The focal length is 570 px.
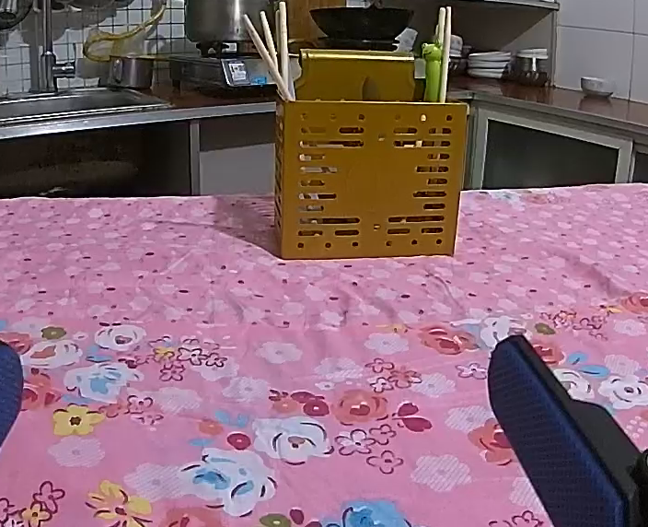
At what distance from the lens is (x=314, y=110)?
422 mm

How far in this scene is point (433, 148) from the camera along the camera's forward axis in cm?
45.0

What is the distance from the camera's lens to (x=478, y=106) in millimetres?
1628

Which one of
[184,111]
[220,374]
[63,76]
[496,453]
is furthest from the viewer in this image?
[63,76]

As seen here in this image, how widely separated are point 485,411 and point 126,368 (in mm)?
197

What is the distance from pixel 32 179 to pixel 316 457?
1031mm

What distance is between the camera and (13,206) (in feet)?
1.751

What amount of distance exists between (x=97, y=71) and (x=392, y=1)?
116.2 centimetres

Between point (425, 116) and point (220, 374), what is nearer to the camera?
point (220, 374)

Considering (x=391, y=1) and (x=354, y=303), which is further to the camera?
(x=391, y=1)

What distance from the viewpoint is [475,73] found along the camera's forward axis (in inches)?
82.21

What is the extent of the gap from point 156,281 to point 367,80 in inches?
10.10

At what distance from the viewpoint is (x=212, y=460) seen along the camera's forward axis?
245 mm

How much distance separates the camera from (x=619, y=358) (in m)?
0.329

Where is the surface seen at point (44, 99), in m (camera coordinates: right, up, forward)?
(-0.703, 0.405, 1.270)

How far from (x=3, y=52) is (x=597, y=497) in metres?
1.659

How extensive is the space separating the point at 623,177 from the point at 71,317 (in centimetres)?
135.2

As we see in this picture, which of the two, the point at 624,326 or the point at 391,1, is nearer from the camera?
the point at 624,326

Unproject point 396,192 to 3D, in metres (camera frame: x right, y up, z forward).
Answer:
(0.059, 0.057, 0.459)

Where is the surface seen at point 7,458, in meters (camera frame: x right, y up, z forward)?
(-0.140, -0.094, 0.221)

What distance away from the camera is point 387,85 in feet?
1.631

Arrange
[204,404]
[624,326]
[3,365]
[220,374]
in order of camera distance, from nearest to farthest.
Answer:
[3,365], [204,404], [220,374], [624,326]

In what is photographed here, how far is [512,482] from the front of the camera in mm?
237
